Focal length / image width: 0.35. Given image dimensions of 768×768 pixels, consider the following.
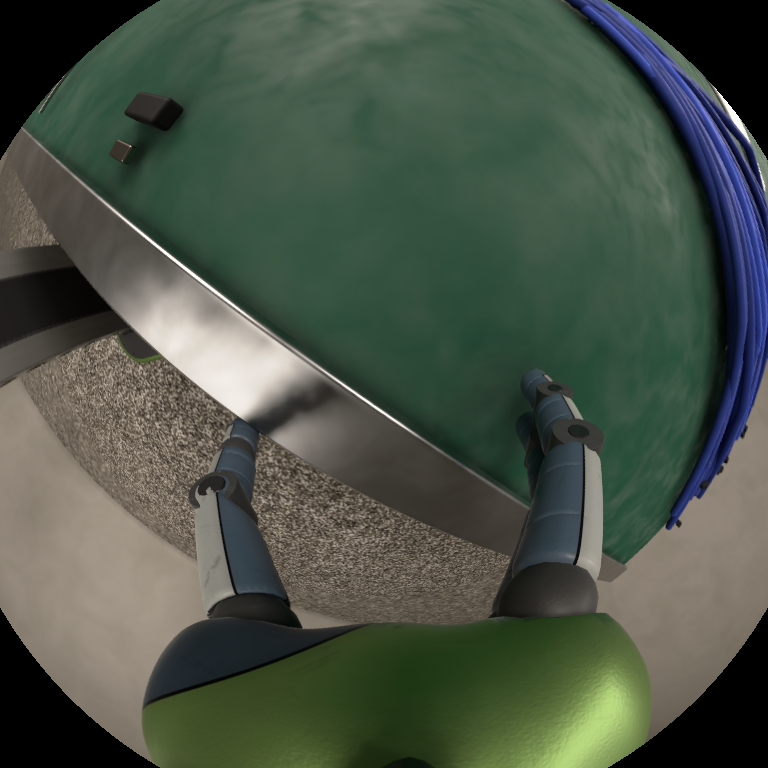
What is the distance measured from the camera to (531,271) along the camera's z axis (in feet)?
0.36

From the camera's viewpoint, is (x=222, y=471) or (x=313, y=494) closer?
(x=222, y=471)

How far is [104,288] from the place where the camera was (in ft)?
0.28

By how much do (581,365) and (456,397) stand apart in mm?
84

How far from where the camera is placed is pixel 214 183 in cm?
8.6

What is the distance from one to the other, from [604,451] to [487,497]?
116mm

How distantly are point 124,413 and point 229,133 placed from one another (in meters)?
1.54

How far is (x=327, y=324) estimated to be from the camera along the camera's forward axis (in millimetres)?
117

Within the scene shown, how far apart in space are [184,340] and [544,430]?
156 millimetres

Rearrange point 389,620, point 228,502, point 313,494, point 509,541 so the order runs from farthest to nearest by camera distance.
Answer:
point 389,620
point 313,494
point 509,541
point 228,502

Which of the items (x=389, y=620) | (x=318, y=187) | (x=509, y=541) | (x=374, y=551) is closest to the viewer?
(x=318, y=187)

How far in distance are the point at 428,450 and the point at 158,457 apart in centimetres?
153.0

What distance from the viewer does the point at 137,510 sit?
46.81 inches

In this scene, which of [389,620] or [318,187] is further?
[389,620]

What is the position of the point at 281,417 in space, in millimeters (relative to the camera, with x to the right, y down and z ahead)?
(-48, 16, 120)

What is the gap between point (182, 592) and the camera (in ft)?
3.58

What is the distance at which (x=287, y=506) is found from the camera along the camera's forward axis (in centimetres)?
113.1

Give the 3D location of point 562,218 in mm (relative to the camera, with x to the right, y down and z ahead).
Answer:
(94, -87, 100)

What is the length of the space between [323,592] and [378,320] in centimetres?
211.4

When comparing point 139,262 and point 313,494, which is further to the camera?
point 313,494

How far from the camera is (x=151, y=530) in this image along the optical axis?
1.27 metres

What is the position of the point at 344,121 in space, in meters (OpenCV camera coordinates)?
(-0.018, -0.121, 0.080)

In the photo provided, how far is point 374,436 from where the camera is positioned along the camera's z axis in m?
0.13
